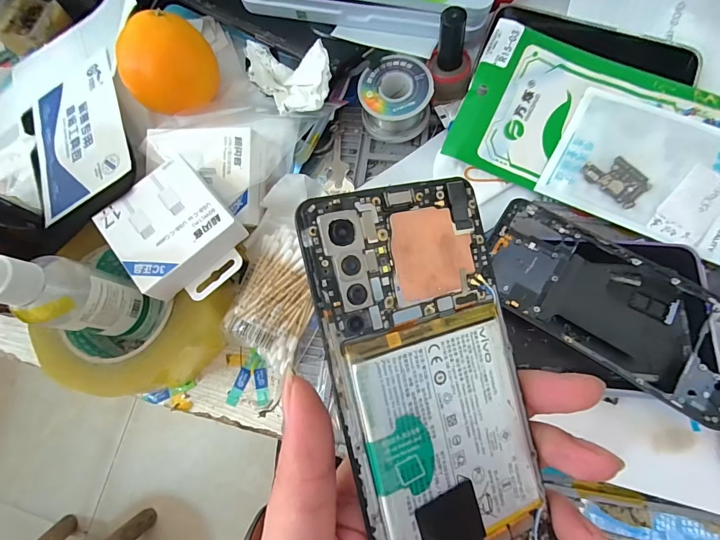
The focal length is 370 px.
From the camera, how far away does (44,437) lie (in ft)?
3.452

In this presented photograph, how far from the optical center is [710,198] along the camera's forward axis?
24.1 cm

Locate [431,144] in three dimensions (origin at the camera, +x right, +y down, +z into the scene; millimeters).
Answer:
(56, -98, 290)

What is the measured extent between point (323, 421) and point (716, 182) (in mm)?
292

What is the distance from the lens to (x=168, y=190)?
23.6 cm

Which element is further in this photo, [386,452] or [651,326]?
[651,326]

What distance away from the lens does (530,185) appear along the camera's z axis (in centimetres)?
27.3

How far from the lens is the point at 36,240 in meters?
0.255

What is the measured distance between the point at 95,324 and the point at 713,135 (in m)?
0.408

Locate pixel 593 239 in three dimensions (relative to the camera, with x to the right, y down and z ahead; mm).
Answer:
(153, -20, 242)

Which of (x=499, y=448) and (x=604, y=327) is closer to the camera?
(x=499, y=448)

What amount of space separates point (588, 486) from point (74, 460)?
4.201 ft

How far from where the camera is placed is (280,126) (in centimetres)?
28.5

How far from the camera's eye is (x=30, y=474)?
3.422 feet

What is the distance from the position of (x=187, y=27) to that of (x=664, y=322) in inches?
14.86

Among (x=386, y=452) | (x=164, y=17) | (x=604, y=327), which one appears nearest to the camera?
(x=386, y=452)

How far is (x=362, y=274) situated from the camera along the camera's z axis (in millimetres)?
124

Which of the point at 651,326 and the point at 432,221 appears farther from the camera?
the point at 651,326

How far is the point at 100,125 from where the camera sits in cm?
28.0

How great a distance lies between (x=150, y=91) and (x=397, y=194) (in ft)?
0.768

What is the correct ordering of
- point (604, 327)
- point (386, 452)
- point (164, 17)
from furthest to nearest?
point (164, 17)
point (604, 327)
point (386, 452)

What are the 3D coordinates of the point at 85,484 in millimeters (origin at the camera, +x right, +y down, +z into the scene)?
(-739, 576, 995)

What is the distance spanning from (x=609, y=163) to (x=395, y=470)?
0.253 meters
